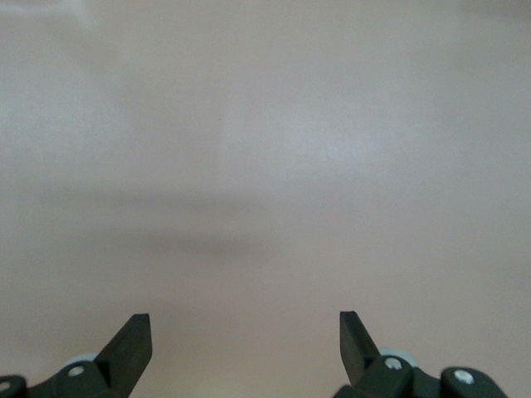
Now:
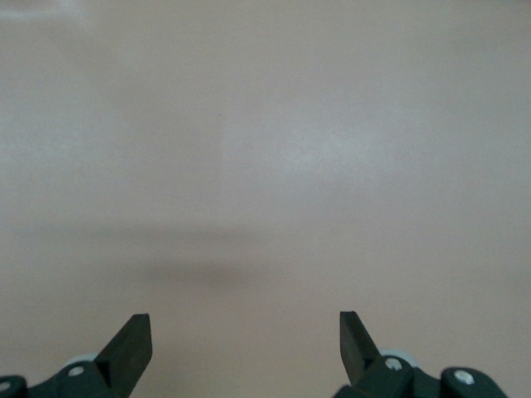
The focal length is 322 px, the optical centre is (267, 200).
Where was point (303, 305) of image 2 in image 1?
[302, 297]
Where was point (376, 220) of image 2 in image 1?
[374, 217]
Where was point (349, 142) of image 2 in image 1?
[351, 141]
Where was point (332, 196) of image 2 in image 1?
[332, 194]
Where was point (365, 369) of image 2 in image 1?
on the gripper
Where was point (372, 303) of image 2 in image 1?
[368, 296]
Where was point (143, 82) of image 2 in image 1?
[147, 80]
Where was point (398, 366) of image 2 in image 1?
on the gripper
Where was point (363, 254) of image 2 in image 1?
[361, 250]
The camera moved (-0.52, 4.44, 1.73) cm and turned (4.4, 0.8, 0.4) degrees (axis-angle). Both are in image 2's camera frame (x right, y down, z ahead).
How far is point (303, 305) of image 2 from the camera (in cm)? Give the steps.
In image 1: (302, 297)
Lens distortion: small
Corrected for the turn = (302, 297) rotated by (-4.4, -0.8, -0.4) degrees = (299, 324)
Parallax in y = 324 - 305 = 19 px
Pixels from centre = 324 - 200 = 124 px
Depth = (focal length * move down - pixels from centre * move ahead) / parallax = (322 * 4.44 - 124 * 1.73) / 19 = (1429.68 - 214.52) / 19 = 1215.16 / 19 = 64.0 cm
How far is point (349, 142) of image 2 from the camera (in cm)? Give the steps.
In image 1: (351, 141)
Lens distortion: small
Corrected for the turn = (351, 141) rotated by (-4.4, -0.8, -0.4) degrees = (345, 166)
Parallax in y = 166 - 142 = 24 px
Pixels from centre = 166 - 200 = -34 px
Depth = (focal length * move down - pixels from centre * move ahead) / parallax = (322 * 4.44 - (-34) * 1.73) / 24 = (1429.68 - (-58.82)) / 24 = 1488.5 / 24 = 62.0 cm
